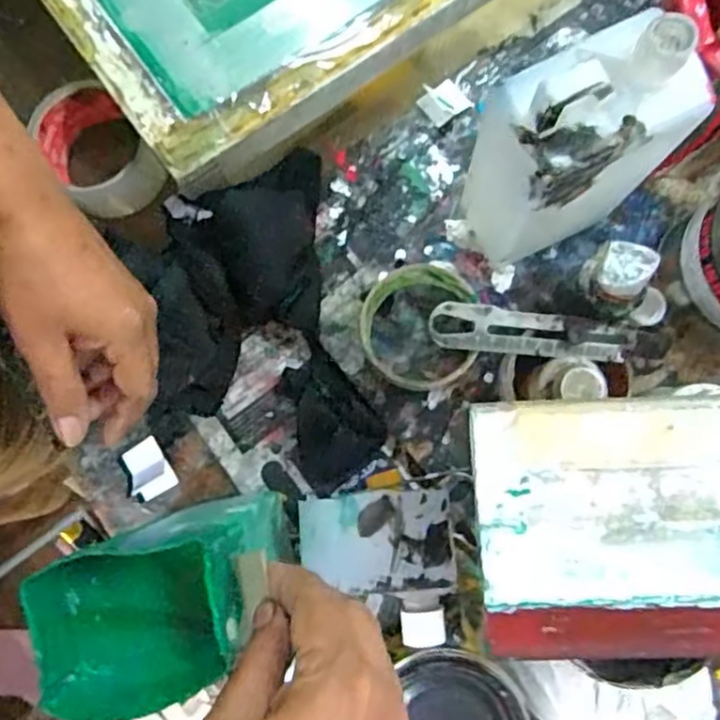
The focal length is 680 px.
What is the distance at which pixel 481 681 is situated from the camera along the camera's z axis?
1.427 ft

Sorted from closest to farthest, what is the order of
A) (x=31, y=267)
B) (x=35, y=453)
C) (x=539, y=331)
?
(x=31, y=267)
(x=539, y=331)
(x=35, y=453)

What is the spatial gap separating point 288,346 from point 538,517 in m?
0.250

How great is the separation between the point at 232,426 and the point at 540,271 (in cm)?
25.7

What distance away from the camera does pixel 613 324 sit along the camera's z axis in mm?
437

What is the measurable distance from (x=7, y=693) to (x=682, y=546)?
1391 mm

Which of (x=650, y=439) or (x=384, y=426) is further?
(x=384, y=426)

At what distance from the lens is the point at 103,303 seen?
15.51 inches

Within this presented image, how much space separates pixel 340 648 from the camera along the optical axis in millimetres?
259

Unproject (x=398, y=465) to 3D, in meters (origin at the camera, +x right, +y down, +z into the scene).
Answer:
(0.028, 0.076, 0.502)

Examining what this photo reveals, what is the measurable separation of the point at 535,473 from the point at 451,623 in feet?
0.607

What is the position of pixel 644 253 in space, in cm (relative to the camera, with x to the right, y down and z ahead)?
(16.4, -6.1, 37.9)

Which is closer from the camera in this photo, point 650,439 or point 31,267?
point 650,439

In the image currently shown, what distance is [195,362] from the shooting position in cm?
50.4

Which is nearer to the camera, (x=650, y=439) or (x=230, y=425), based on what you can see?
(x=650, y=439)

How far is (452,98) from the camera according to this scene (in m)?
0.523

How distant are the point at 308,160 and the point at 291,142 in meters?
0.019

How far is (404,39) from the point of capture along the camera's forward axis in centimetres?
46.8

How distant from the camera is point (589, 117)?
299 mm

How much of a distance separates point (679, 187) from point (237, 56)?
34.7 centimetres

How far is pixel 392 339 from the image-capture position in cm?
49.7

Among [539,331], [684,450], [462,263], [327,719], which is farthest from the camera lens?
[462,263]

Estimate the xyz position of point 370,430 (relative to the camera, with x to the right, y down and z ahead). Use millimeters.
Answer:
(8, 50, 501)
